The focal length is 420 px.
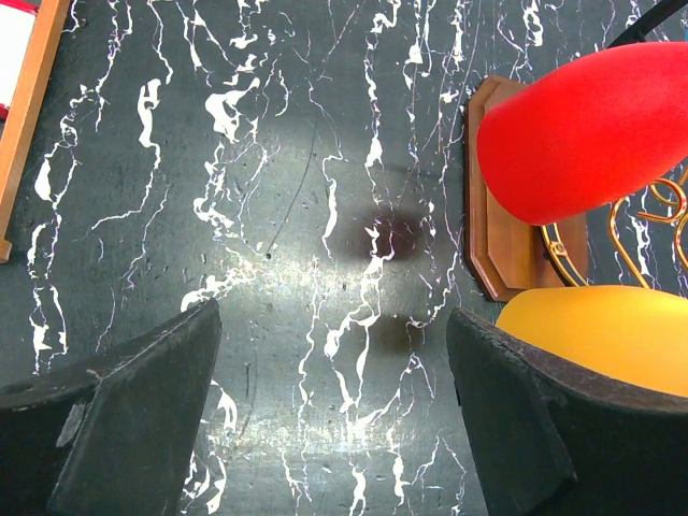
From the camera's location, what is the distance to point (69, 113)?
0.28 m

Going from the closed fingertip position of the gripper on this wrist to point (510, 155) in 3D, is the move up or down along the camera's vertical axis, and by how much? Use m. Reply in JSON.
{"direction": "up", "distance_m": 0.081}

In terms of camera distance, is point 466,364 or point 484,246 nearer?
point 466,364

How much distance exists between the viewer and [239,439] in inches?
11.46

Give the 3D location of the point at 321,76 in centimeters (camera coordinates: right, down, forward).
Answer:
(-1.2, -15.3, 34.9)

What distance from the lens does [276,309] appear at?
1.022ft

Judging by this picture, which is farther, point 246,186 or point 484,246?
point 484,246

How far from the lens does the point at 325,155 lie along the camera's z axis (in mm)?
341

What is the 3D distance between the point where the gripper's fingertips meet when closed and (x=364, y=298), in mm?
189

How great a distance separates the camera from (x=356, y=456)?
0.32 metres

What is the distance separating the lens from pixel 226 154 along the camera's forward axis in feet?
1.03

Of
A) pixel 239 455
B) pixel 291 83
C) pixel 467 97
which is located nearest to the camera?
pixel 239 455

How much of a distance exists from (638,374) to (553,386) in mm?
121

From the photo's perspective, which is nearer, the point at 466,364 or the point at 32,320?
the point at 466,364

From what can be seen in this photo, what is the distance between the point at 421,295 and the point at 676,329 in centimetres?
20.4

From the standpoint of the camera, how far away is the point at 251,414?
29.6cm

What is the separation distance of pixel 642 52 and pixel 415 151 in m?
0.19

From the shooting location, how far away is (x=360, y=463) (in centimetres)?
31.7

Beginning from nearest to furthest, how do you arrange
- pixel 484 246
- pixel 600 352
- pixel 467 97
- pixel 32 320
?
pixel 600 352, pixel 32 320, pixel 484 246, pixel 467 97

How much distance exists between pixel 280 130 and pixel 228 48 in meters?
0.07

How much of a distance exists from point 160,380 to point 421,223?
29.4 cm

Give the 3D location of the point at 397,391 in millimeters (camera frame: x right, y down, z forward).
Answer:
(48, 104, 334)

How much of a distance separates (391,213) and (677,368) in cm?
22.8

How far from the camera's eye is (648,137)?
199 millimetres

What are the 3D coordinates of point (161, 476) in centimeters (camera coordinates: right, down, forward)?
(-4.2, 5.2, 10.1)

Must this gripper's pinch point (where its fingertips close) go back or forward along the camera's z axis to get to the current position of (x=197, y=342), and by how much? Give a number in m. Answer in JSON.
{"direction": "back", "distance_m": 0.025}

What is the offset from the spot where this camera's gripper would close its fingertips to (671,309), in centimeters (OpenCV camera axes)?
(13.1, 0.0, 1.1)
